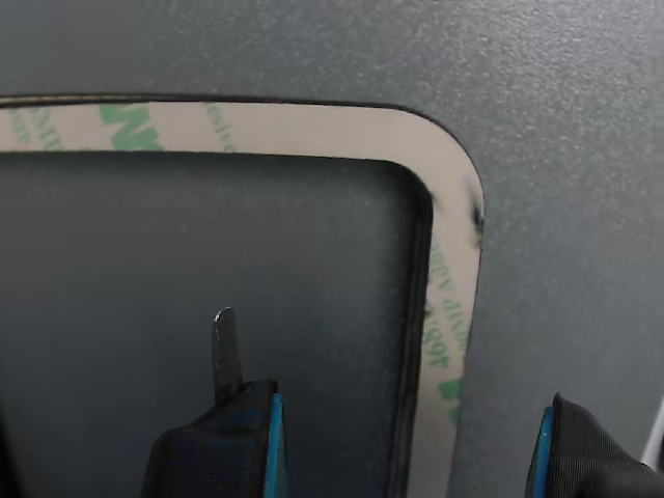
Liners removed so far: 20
Distance of point (44, 330) from the lens (centimeters)?
Answer: 20.5 cm
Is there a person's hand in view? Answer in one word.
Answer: No
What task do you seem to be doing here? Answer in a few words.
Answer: Peeling backing off an adhesive strip
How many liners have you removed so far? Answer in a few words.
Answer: 20 liners
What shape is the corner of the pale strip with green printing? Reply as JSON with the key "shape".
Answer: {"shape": "rounded"}
